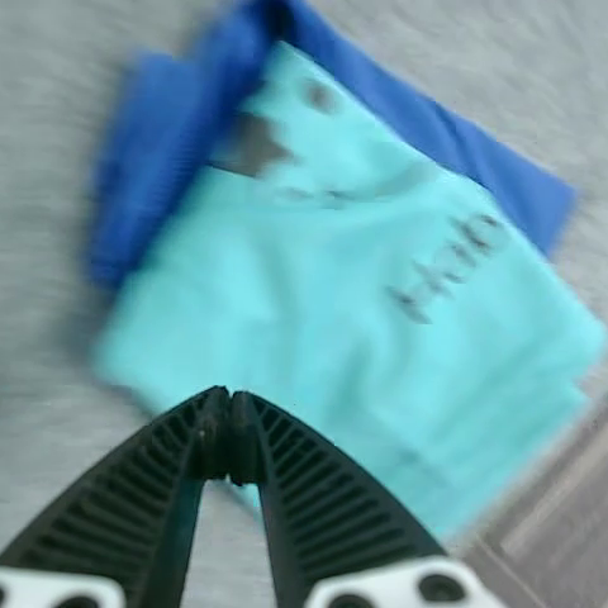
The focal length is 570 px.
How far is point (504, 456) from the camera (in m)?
0.22
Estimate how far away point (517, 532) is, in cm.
106.8
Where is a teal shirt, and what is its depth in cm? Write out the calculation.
Pixel: (337, 278)
Edges: (183, 204), (550, 438)
Span in pixels = √((550 - 183)² + (438 - 204)²) = 435 px
Real span ≈ 16.7 cm
Depth = focal length · real span / span in pixels = 570 · 16.7 / 435 = 21.9 cm
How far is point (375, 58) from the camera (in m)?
0.25
